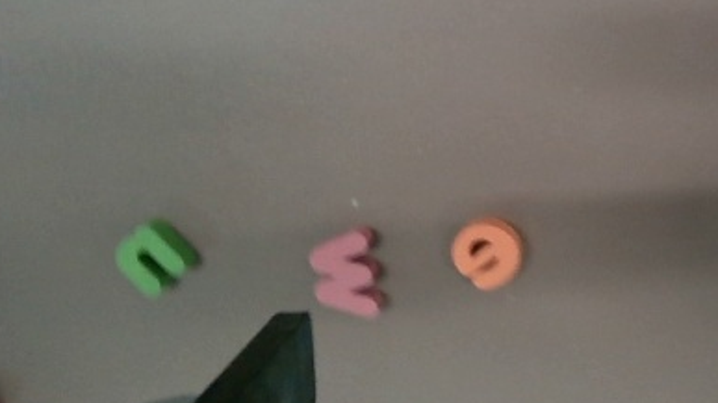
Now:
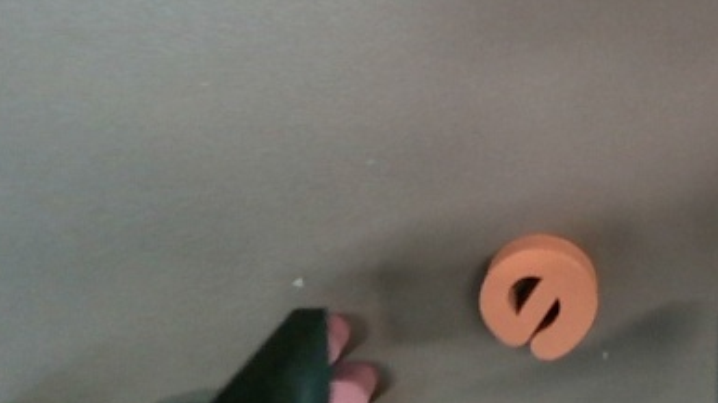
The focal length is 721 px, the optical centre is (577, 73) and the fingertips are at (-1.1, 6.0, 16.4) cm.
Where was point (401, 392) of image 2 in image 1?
[389, 283]
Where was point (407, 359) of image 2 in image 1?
[398, 264]
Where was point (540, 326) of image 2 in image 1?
[483, 268]
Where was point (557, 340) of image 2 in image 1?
[490, 280]
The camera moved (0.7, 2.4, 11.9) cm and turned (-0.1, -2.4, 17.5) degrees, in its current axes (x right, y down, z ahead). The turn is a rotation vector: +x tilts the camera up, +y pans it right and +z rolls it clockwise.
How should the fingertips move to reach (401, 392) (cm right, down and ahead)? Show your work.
Same point in image 1: (389, 283)
Lens distortion: small
Without the rotation = (389, 283) rotated by (0.1, 2.4, -17.5) degrees = (491, 322)
Shift in x = 491 - 401 = 90 px
Pixels from centre = 491 - 577 = -86 px
Depth = (focal length * move right - pixels from centre * move ahead) / shift = (721 * 0.7 - (-86) * 11.9) / 90 = (504.7 - (-1023.4)) / 90 = 1528.1 / 90 = 17.0 cm
Right of the camera = (x - centre x) * depth / focal length = (401 - 577) * 17.0 / 721 = -4.1 cm
Down from the camera = (y - centre y) * depth / focal length = (392 - 73) * 17.0 / 721 = 7.5 cm
From the fingertips = (right, down, depth) - fingertips = (-4.1, 7.5, 17.0) - (-1.1, 6.0, 16.4) = (-3.0, 1.5, 0.6) cm
Would the fingertips close on that exact spot? maybe
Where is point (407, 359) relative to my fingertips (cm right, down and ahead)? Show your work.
Same point in image 1: (398, 264)
Lens distortion: small
Without the rotation = (398, 264) rotated by (0.1, 2.4, -17.5) degrees = (494, 301)
Shift in x = 494 - 407 = 87 px
Pixels from centre = 494 - 577 = -83 px
Depth = (focal length * move right - pixels from centre * move ahead) / shift = (721 * 0.7 - (-83) * 11.9) / 87 = (504.7 - (-987.7)) / 87 = 1492.4 / 87 = 17.2 cm
Right of the camera = (x - centre x) * depth / focal length = (407 - 577) * 17.2 / 721 = -4.1 cm
Down from the camera = (y - centre y) * depth / focal length = (359 - 73) * 17.2 / 721 = 6.8 cm
From the fingertips = (right, down, depth) - fingertips = (-4.1, 6.8, 17.2) - (-1.1, 6.0, 16.4) = (-3.0, 0.8, 0.8) cm
Would the fingertips close on that exact spot? maybe
